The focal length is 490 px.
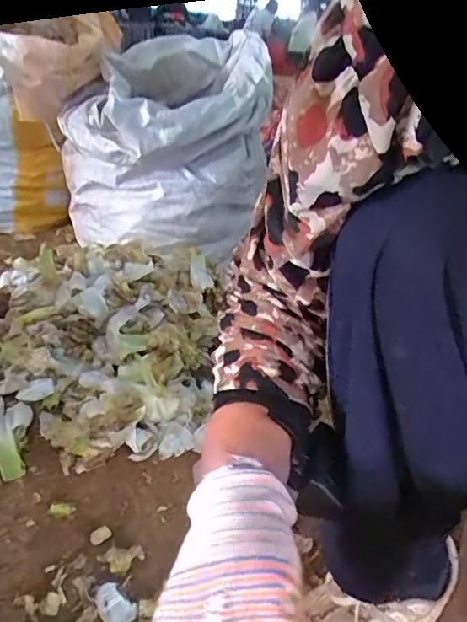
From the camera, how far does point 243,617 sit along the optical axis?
219 millimetres

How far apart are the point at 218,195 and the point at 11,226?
0.535 meters

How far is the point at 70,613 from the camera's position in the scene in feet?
1.573

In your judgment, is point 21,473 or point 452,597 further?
point 21,473

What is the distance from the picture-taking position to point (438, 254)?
0.235 metres

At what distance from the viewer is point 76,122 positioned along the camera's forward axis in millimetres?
914

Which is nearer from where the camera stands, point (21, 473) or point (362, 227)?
point (362, 227)

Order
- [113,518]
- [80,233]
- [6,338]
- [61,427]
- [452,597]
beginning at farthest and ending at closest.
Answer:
[80,233] → [6,338] → [61,427] → [113,518] → [452,597]

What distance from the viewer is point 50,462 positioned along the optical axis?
0.637 m

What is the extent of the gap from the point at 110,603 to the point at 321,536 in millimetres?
290

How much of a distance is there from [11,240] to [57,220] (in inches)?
5.42

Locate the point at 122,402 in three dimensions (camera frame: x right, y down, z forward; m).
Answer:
(-0.157, 0.130, 0.693)

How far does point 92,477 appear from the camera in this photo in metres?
0.622

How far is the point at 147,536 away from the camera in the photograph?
0.557 metres

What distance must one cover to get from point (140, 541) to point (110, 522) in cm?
4.5

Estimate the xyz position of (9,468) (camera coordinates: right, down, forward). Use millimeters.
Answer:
(-282, 198, 616)

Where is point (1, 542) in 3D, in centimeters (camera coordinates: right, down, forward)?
(-25.4, 25.3, 53.4)

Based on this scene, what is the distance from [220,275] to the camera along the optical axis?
891 millimetres

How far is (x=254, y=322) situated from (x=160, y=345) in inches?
15.47

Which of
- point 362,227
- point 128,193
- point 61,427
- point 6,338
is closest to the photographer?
point 362,227

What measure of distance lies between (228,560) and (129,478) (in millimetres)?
418

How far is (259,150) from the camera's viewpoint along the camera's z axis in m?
0.961

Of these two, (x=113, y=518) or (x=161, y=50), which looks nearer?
(x=113, y=518)
